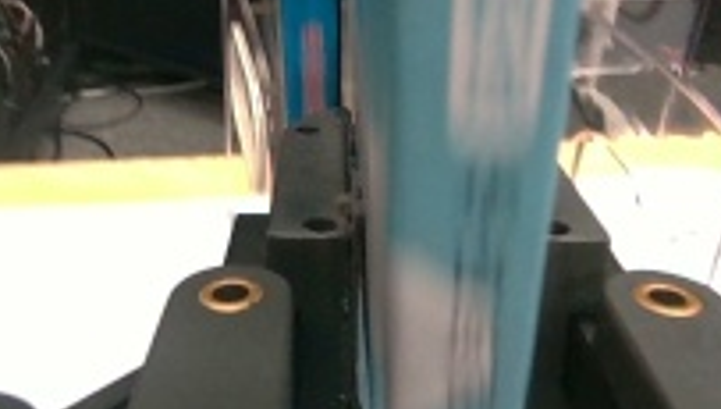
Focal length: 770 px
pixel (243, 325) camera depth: 0.069 m
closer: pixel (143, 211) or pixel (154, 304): pixel (154, 304)
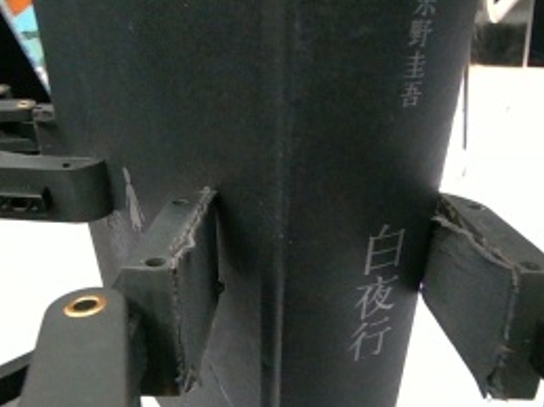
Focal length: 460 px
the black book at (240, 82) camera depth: 0.076 m
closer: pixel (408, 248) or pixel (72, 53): pixel (408, 248)
